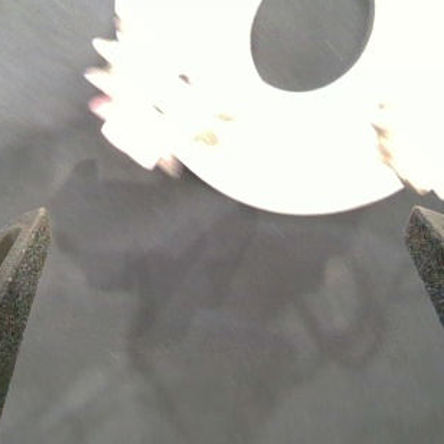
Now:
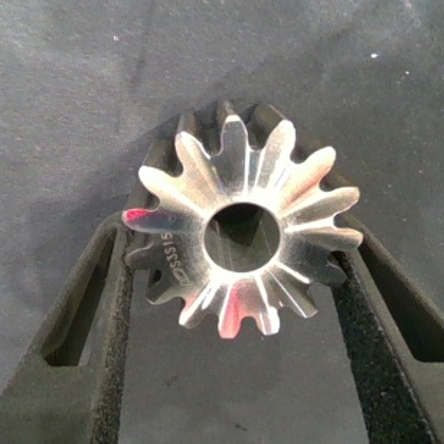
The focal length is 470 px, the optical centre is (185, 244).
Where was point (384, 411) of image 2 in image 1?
on the gripper
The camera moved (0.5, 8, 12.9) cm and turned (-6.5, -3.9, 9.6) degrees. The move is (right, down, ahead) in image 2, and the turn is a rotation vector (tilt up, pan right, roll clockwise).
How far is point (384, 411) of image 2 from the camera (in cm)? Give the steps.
Match in image 1: it moves with the camera, so can't triangulate
Depth by eye ≈ 8.2 cm
